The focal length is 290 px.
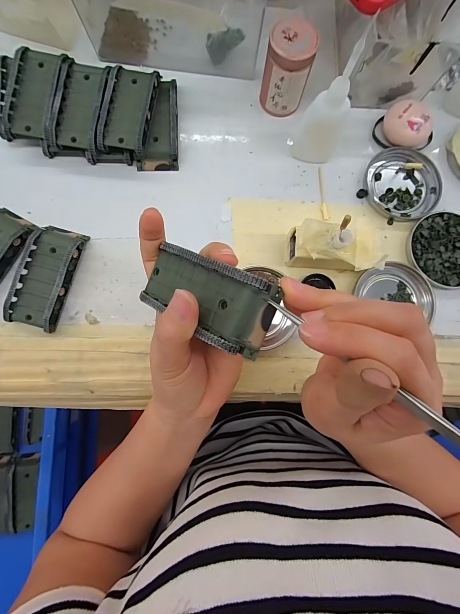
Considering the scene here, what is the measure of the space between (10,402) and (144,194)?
0.780 feet

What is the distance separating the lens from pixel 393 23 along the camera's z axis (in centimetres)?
27.0

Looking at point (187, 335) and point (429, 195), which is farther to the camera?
point (429, 195)

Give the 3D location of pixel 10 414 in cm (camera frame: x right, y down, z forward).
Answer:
(-31.2, 15.3, 40.9)

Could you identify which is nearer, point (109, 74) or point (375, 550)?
point (375, 550)

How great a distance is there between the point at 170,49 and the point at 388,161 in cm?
27.2

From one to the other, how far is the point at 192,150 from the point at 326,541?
351mm

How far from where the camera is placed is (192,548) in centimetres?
17.2

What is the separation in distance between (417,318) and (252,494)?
16.3cm

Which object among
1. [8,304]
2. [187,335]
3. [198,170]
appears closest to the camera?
[187,335]

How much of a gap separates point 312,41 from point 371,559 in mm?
396

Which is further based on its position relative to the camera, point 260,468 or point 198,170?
point 198,170

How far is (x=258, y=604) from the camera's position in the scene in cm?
15.1

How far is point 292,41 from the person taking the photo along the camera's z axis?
0.256m

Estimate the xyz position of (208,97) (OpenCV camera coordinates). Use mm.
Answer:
(-24, -230, 317)

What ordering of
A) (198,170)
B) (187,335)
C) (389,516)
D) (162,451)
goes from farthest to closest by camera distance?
(198,170)
(162,451)
(389,516)
(187,335)

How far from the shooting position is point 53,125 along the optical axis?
0.275m

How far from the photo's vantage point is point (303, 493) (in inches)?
8.22

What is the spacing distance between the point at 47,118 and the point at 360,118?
0.320 metres

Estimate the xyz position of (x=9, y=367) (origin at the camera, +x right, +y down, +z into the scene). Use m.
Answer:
(-0.200, 0.055, 0.262)

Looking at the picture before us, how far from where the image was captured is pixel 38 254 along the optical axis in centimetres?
27.1

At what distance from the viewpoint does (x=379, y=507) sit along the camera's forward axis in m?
0.197

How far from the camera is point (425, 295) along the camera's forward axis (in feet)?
0.934
